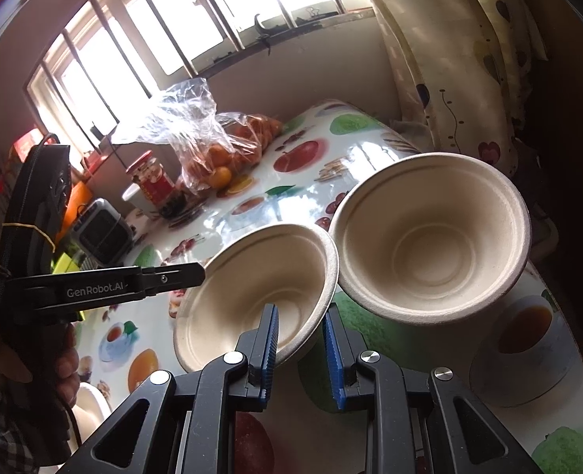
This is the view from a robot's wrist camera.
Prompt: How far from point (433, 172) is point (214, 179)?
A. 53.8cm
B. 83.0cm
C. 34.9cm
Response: C

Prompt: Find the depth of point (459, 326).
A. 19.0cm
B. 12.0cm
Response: B

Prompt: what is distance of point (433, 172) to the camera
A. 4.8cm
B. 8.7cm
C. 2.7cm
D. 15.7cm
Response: D

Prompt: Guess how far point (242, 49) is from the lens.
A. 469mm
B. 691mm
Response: A

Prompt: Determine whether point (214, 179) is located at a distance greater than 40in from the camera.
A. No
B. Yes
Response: A

